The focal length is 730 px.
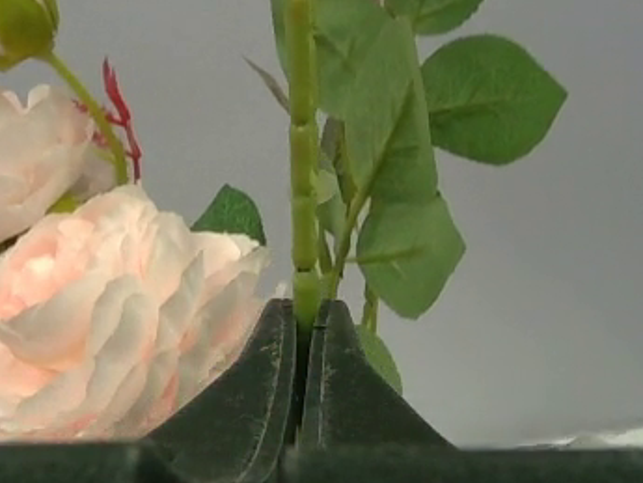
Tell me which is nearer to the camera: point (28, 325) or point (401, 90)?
point (28, 325)

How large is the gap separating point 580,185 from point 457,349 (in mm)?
162

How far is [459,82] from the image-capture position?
17.3 centimetres

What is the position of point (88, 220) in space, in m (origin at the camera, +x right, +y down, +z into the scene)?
(-0.052, -0.005, 0.165)

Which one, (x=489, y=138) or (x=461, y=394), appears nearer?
(x=489, y=138)

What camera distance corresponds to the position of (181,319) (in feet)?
0.483

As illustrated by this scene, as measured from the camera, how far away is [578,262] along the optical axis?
0.560 m

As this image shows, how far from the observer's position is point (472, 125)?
0.177 metres

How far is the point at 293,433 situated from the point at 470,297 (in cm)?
49.2

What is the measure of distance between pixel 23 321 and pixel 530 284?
1.562 feet

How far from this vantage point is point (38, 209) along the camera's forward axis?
0.173 meters

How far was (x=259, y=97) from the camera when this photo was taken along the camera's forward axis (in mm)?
464

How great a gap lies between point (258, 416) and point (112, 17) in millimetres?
389

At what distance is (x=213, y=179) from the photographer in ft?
1.598

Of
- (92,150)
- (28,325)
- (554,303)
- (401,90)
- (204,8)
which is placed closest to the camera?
(28,325)

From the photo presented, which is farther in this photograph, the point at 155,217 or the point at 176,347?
the point at 155,217

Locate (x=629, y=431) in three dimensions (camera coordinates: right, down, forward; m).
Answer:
(0.274, 0.169, 0.646)

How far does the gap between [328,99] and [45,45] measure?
68 mm

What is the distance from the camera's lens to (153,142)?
1.540 ft

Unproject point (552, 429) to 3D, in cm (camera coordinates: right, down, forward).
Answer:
(20.5, 16.7, 64.6)

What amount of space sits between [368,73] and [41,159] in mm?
79

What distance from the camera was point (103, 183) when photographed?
184 mm

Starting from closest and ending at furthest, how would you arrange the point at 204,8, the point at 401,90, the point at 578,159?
the point at 401,90, the point at 204,8, the point at 578,159
